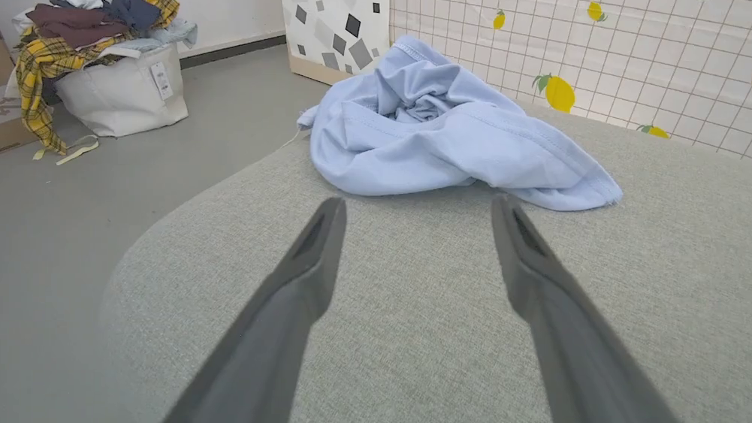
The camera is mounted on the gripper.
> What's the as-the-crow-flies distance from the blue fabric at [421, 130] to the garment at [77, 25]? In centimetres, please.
About 107.8 centimetres
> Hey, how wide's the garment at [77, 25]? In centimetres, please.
About 9.5 centimetres
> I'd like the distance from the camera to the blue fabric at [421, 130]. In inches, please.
About 11.3 inches
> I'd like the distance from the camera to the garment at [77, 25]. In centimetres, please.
About 89.3 centimetres
